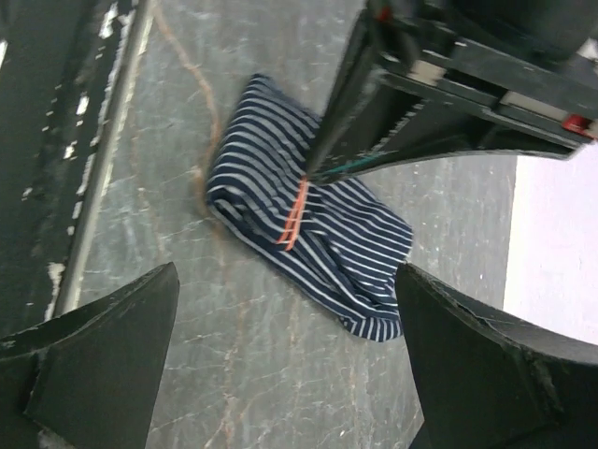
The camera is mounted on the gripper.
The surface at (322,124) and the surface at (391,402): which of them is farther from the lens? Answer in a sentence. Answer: Checking the surface at (322,124) against the surface at (391,402), the farther from the camera turns out to be the surface at (391,402).
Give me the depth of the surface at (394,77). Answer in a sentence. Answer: The surface at (394,77) sits 5.9 in from the camera.
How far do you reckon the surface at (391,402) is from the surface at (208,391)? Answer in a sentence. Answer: The Euclidean distance from the surface at (391,402) to the surface at (208,391) measures 8.9 in.
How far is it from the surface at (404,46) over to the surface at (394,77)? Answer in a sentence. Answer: Measured point to point, the surface at (404,46) and the surface at (394,77) are 0.4 in apart.
